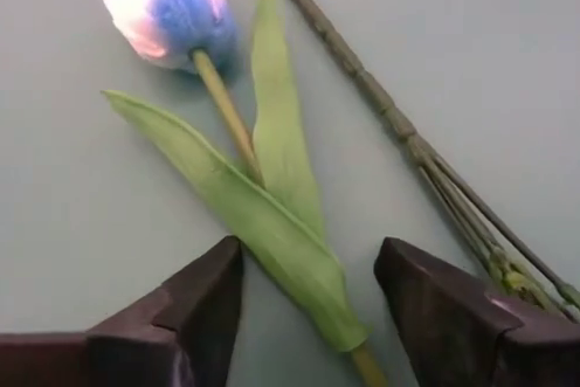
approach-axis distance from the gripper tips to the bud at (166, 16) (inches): 0.6
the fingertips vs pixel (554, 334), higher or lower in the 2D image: higher
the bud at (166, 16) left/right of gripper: left
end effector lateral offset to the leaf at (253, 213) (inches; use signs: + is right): -0.7
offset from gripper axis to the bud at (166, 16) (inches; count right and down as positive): [-1.6, -2.6]
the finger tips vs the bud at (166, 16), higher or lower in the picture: lower
